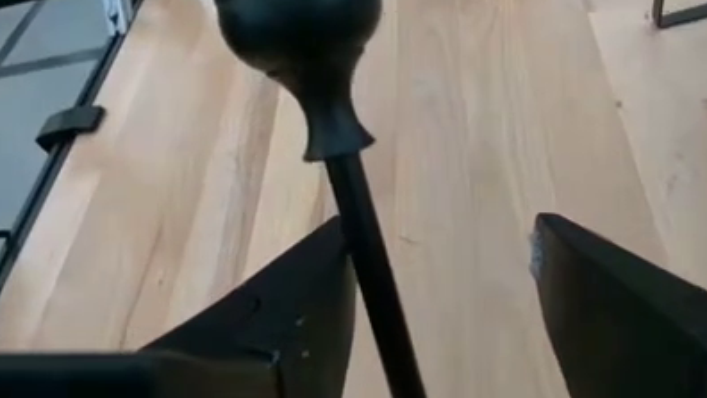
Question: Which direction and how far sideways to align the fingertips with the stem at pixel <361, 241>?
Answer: Left 0.6 inches

